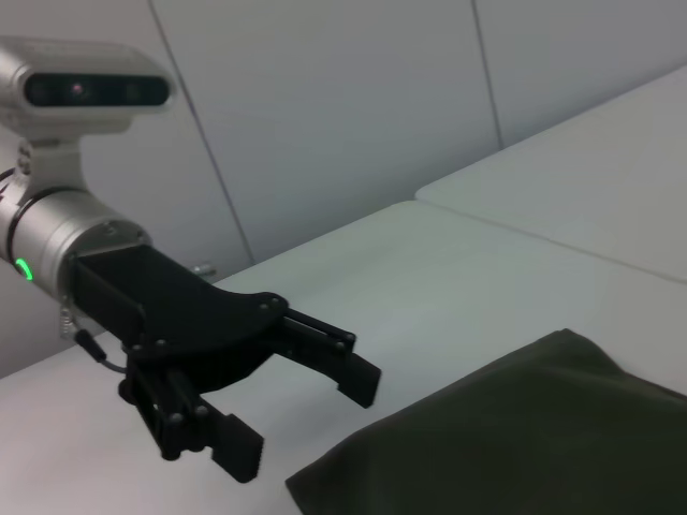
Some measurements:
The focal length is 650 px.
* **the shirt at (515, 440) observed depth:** 15.3 inches
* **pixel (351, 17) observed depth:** 32.2 inches
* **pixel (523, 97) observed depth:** 36.8 inches
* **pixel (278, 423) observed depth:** 18.8 inches
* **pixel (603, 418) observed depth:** 15.2 inches
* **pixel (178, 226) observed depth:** 32.8 inches
